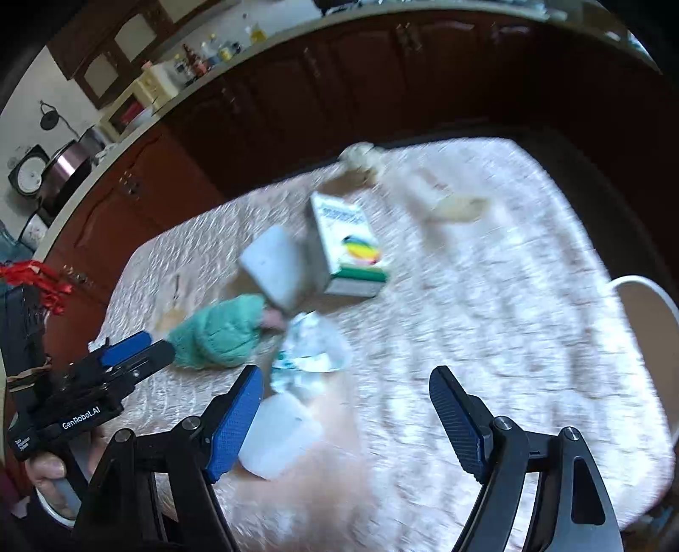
The carton at (348,246) and pixel (455,179) are 16.0 centimetres apart.
Pixel (551,243) and pixel (435,456) are 20.3 centimetres apart.
Pixel (387,398) and pixel (389,221) are 17.0 centimetres apart.
Pixel (316,168) and pixel (227,169) are 48.6 centimetres apart.
Between pixel (227,169) and the carton at (348,246), the one more in the foreground is the carton at (348,246).
Pixel (551,243) sits 17.6 centimetres from the camera.
The range from the camera to pixel (455,179) is 25.2 centimetres.
